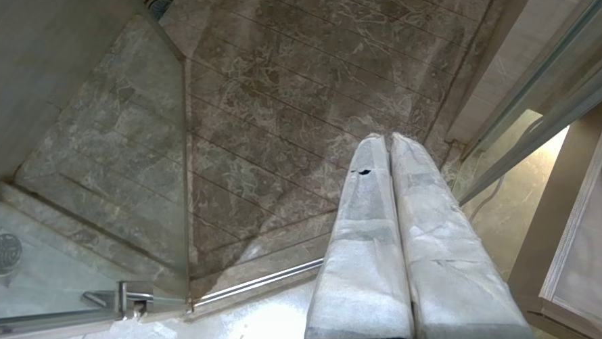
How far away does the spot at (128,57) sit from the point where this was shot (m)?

0.780m

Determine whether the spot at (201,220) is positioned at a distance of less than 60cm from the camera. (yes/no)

no

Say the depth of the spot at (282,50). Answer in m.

1.074m

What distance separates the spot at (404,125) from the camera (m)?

0.991m

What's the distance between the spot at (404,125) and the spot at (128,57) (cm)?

57.4cm

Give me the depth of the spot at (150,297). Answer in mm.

712mm

